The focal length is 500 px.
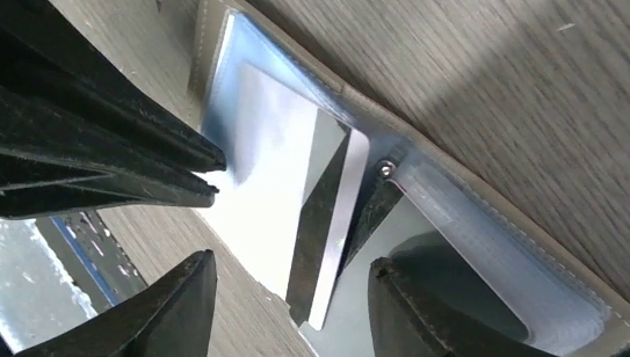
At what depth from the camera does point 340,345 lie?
0.582 ft

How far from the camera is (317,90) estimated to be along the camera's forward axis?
147 millimetres

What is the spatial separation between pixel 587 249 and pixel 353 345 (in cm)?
8.3

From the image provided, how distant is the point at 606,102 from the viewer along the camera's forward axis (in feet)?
0.357

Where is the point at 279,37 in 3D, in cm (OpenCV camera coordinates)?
(-1.1, -4.3, 15.6)

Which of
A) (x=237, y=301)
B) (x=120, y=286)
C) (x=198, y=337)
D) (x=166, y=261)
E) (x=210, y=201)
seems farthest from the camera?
(x=120, y=286)

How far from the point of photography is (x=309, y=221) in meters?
0.163

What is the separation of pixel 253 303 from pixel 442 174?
0.133m

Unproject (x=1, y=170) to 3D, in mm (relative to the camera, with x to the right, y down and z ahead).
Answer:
(-98, -2, 154)

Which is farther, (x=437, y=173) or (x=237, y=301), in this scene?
(x=237, y=301)

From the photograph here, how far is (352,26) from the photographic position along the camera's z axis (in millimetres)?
141

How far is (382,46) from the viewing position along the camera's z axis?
0.137 meters

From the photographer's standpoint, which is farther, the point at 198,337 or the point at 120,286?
the point at 120,286

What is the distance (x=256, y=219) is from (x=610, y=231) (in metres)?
0.112

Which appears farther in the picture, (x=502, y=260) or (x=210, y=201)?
(x=210, y=201)

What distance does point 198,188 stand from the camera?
0.171 meters

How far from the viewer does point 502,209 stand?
0.438 ft

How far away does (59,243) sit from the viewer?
36.5cm

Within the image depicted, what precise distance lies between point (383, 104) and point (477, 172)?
0.105 feet

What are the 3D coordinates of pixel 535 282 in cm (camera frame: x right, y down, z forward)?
(5.4, 2.6, 12.3)

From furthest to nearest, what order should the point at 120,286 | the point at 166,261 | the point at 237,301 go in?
the point at 120,286 → the point at 166,261 → the point at 237,301

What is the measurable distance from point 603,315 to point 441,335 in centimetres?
5.8

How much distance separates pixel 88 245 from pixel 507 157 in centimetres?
30.0
